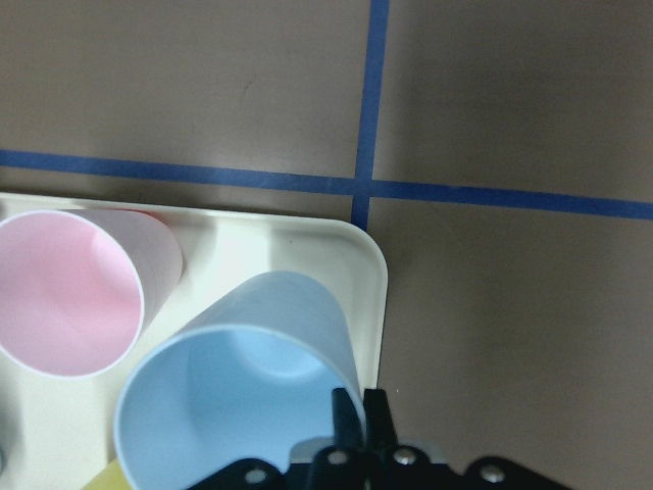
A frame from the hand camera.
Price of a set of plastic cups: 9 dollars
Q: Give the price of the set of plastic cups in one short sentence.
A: The set of plastic cups costs 9 dollars.
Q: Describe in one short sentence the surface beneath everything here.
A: It is a flat, grey-brown surface marked with crossing blue lines.
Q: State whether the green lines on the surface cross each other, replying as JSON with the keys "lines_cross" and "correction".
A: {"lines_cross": true, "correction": "The lines are blue, not green."}
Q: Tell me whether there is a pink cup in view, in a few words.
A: Yes, there is.
Q: Does the camera see the light blue cup at 240,383 from a shorter distance than the cream tray at 372,277? Write 1 for yes and 0 for no.
A: 1
